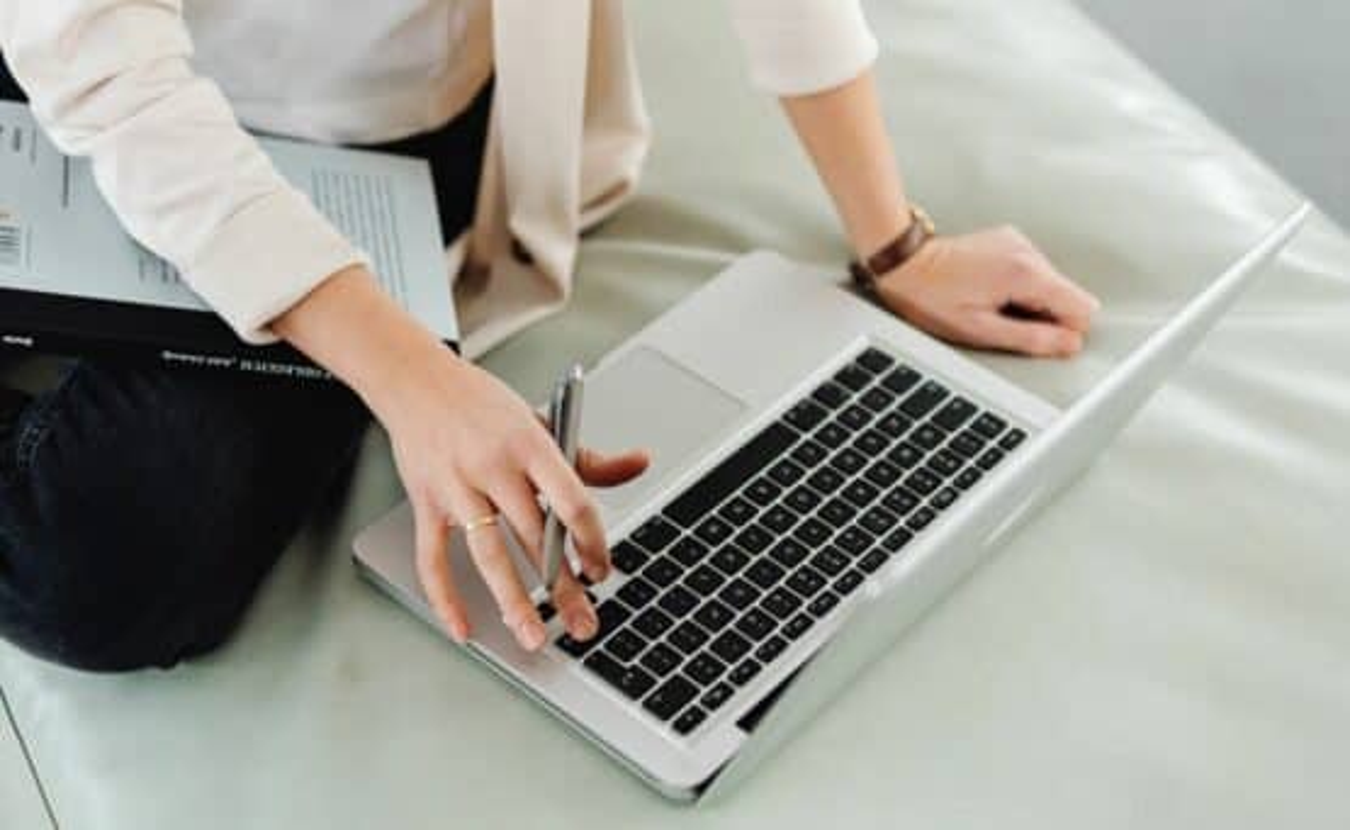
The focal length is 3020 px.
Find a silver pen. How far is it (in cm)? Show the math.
Location: (567, 446)
Endpoints: (550, 595), (575, 363)
Size in the image = sqrt((575 - 550)**2 + (595 - 363)**2) = 233 px
Actual size ~ 9.5 cm
Distance from the camera = focal length * actual size / size in the image = 3020 * 9.5 / 233 = 123.1 cm
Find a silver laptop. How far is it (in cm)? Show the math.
Location: (786, 512)
Endpoints: (502, 673), (1305, 205)
Size in the image = sqrt((1305 - 502)**2 + (673 - 205)**2) = 929 px
Actual size ~ 42.0 cm
Distance from the camera = focal length * actual size / size in the image = 3020 * 42.0 / 929 = 136.5 cm
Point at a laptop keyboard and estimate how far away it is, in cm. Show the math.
Location: (784, 534)
Endpoints: (604, 680), (964, 397)
Size in the image = sqrt((964 - 604)**2 + (680 - 397)**2) = 458 px
Actual size ~ 20.7 cm
Distance from the camera = focal length * actual size / size in the image = 3020 * 20.7 / 458 = 136.5 cm
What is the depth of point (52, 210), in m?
1.367
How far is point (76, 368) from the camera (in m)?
1.354
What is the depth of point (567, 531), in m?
1.268
